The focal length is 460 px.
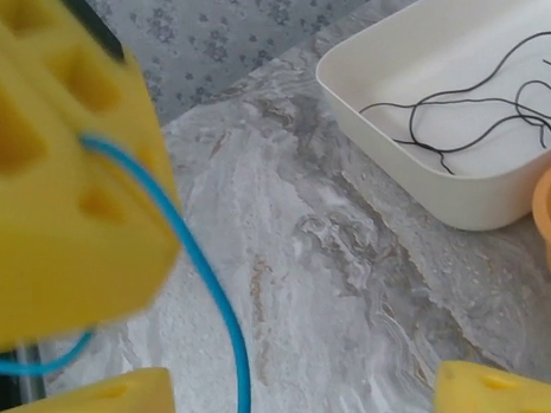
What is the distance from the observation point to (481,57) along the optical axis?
0.506 meters

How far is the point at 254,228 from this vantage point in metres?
0.456

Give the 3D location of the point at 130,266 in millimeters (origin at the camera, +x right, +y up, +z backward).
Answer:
(-19, -8, -63)

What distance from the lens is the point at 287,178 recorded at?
1.606 ft

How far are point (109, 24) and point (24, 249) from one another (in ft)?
2.101

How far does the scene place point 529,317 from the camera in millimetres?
307

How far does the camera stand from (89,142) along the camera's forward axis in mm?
63

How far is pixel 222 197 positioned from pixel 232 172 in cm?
3.8

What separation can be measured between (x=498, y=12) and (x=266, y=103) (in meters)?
0.297

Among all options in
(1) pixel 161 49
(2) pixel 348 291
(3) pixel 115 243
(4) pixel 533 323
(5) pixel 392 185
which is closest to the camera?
(3) pixel 115 243

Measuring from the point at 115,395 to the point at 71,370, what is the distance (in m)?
0.387

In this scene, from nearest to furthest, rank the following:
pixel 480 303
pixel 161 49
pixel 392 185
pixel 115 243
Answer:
pixel 115 243 < pixel 480 303 < pixel 392 185 < pixel 161 49

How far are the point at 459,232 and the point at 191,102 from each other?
1.600 ft

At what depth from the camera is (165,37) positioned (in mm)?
656

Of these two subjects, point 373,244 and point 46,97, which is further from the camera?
point 373,244

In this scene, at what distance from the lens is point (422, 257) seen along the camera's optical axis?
14.50 inches

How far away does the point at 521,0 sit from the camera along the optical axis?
0.527 meters

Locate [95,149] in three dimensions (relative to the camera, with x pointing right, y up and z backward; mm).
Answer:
(-24, 8, -64)

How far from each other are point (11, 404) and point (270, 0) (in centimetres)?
60.6

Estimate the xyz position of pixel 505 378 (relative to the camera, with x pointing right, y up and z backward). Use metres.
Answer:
(0.041, -0.031, -0.079)

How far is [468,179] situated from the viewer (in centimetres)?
30.6

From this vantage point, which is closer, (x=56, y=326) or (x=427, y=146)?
(x=56, y=326)
